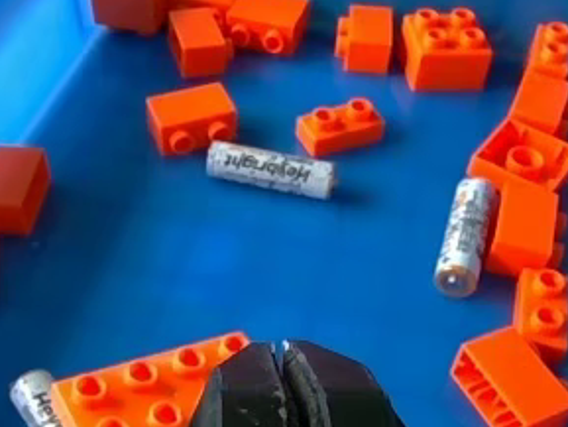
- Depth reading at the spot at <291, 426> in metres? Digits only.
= 0.074
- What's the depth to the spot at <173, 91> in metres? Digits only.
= 0.300
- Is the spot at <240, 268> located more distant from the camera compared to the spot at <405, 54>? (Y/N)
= N
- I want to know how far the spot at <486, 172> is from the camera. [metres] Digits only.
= 0.272
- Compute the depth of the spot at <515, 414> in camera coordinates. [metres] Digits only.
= 0.204
